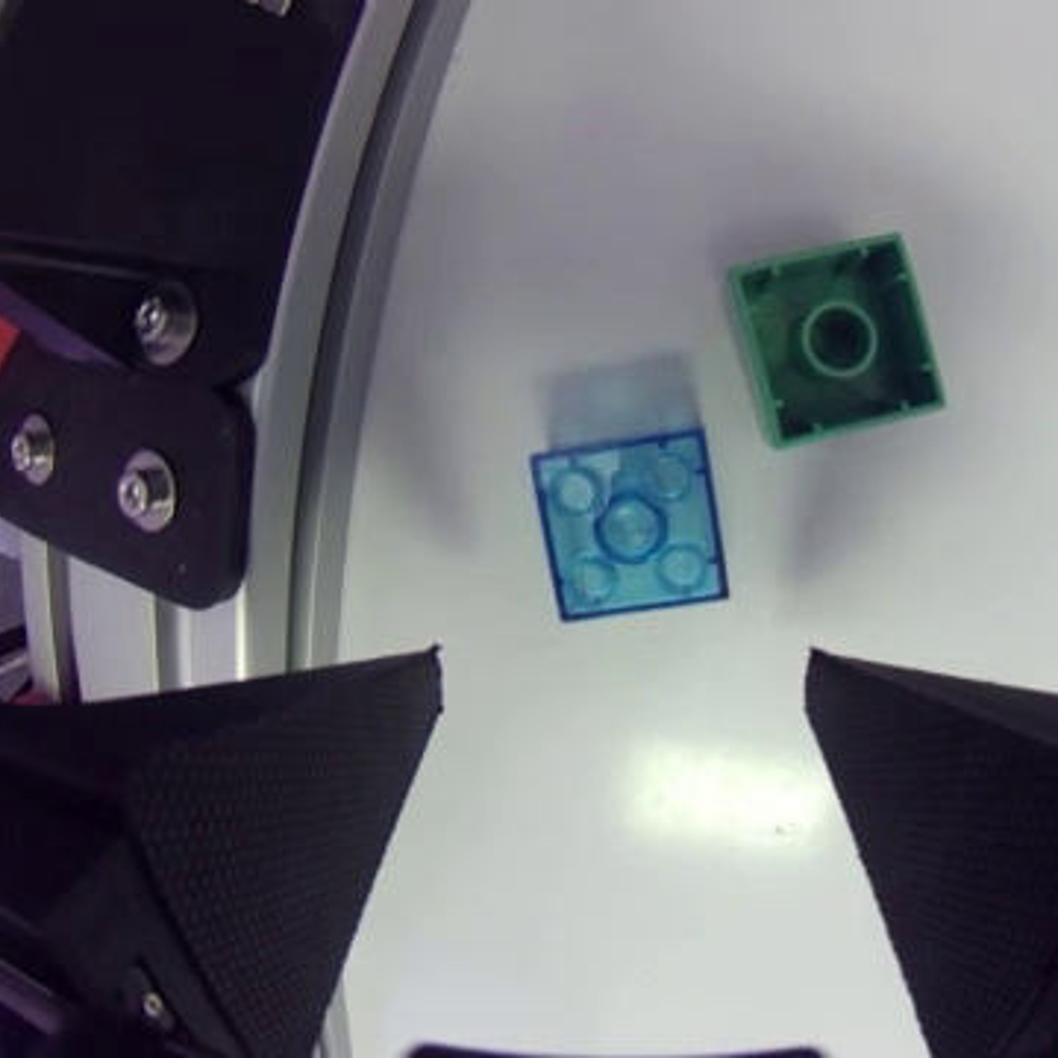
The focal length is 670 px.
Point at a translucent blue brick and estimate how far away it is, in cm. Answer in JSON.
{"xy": [630, 498], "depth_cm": 11.8}
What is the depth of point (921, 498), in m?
0.131
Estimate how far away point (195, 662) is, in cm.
11.0
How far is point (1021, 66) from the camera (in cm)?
11.4
